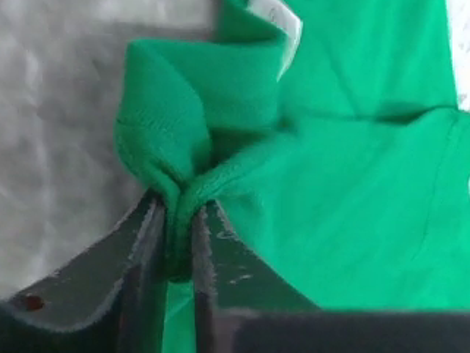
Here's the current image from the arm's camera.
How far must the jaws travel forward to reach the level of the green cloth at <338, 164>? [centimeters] 7.6
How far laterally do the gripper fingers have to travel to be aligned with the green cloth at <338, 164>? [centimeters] 6.7 right
